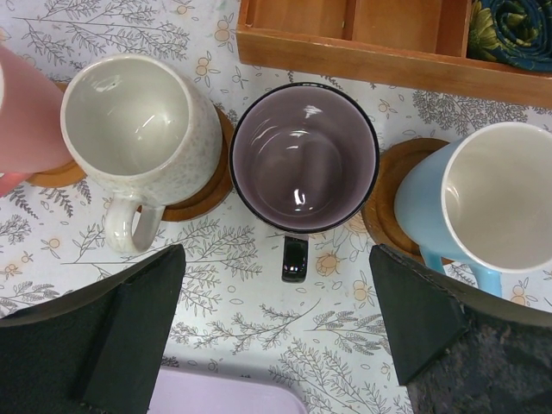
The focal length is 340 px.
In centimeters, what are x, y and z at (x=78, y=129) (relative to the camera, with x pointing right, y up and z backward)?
(-12.1, 4.9, -20.2)

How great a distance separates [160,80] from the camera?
0.705 ft

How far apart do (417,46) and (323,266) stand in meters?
0.212

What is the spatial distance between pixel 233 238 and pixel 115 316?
201 millimetres

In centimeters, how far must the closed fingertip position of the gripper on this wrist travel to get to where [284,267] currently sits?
6.2

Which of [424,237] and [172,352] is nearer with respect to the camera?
[424,237]

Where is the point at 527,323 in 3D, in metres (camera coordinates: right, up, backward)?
(0.047, -0.021, -0.062)

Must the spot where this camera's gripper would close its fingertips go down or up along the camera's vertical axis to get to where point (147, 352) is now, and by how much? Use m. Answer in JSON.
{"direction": "down", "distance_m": 0.027}

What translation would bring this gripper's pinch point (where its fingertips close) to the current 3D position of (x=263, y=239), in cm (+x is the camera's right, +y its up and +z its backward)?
(-1.3, -0.6, -13.9)

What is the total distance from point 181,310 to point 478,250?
0.761ft

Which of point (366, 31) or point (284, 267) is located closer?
point (284, 267)

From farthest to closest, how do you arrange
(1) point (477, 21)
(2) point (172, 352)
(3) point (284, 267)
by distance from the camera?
(2) point (172, 352)
(1) point (477, 21)
(3) point (284, 267)

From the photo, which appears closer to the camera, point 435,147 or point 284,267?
point 284,267

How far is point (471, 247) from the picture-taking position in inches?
9.34

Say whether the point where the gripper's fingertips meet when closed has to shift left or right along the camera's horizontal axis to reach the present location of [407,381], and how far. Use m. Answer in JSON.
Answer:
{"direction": "right", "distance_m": 0.043}

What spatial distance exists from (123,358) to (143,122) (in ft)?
0.705

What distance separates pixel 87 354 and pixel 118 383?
0.77 inches

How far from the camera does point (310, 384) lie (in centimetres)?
28.3

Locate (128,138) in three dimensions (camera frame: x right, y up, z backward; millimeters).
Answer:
(-115, 56, -257)

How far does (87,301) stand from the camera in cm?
8.3

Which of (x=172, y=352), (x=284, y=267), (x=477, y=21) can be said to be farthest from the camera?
(x=172, y=352)

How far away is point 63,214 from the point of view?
0.938 ft

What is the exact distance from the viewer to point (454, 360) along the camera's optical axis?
8.0 cm

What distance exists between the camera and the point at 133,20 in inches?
11.64

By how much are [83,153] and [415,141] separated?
247 millimetres

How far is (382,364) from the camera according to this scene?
0.286 meters

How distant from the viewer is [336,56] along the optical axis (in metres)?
0.262
